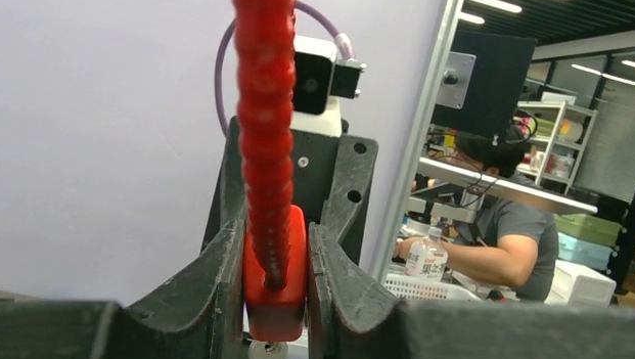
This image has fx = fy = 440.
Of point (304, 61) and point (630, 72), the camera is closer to point (304, 61).
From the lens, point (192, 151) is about 806 millimeters away.
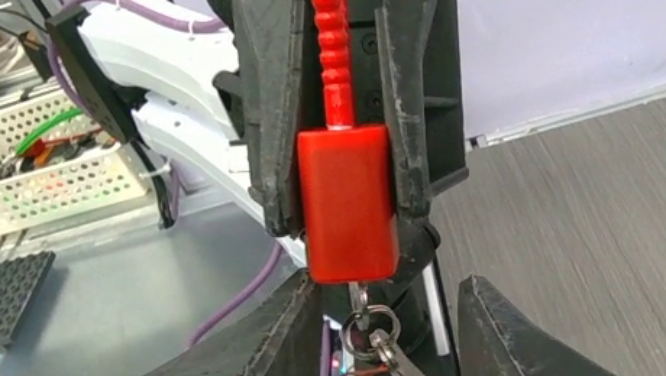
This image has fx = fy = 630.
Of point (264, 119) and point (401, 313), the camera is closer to point (264, 119).
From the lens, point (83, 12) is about 479 millimeters away.
